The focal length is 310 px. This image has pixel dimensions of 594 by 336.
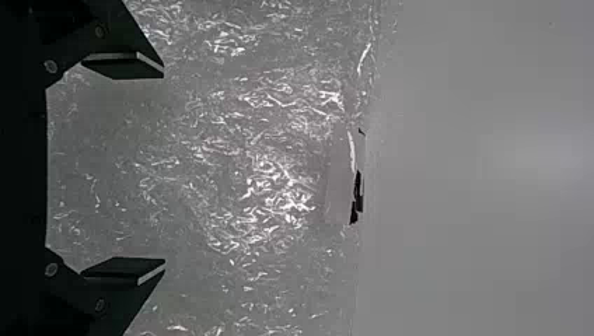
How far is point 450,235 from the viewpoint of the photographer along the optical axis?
21.4cm

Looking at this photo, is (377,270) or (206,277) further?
(377,270)

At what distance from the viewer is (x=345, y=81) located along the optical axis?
18.4cm

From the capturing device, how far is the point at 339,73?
183 millimetres

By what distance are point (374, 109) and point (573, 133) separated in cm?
17.7

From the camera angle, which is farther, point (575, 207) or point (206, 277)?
point (575, 207)

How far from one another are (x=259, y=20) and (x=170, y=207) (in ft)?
0.380

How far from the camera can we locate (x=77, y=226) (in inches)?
5.72

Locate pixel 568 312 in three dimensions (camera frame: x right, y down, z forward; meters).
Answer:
(0.199, 0.109, 0.226)

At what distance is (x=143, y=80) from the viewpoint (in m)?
0.158

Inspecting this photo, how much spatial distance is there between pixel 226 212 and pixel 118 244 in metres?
0.054

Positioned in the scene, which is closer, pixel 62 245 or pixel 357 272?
pixel 62 245

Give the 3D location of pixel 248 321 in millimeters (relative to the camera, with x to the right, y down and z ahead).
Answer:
(-28, 81, 159)

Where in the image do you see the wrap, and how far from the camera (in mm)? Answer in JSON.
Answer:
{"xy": [266, 174], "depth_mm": 167}

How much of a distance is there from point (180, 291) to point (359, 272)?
0.107 metres

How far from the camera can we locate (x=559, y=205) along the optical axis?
23.7 centimetres

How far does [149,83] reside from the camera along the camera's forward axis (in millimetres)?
158

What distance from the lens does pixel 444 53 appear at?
0.232 metres
